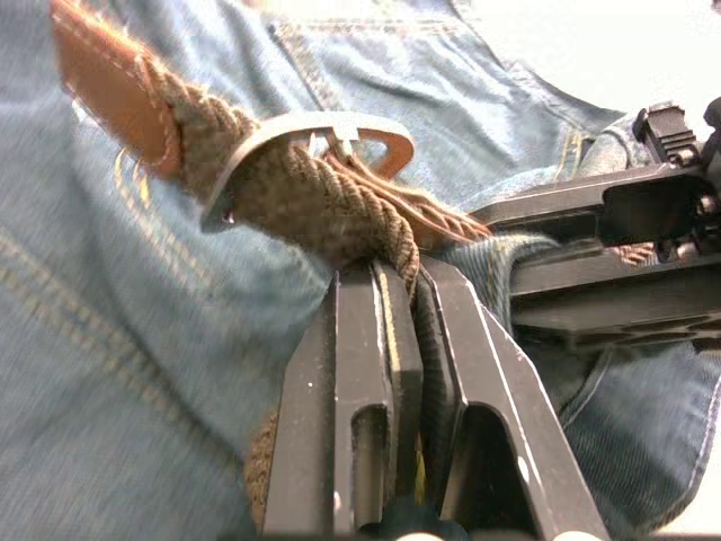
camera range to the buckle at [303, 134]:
7.8 centimeters
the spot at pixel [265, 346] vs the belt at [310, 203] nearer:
The belt at [310, 203]
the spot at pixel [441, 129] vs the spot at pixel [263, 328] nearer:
The spot at pixel [263, 328]
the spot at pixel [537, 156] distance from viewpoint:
25.8 centimeters
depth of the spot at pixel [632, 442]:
15.7 centimeters
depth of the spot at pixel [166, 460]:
12.3 centimeters
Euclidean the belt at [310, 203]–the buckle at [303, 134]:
1.2 centimeters
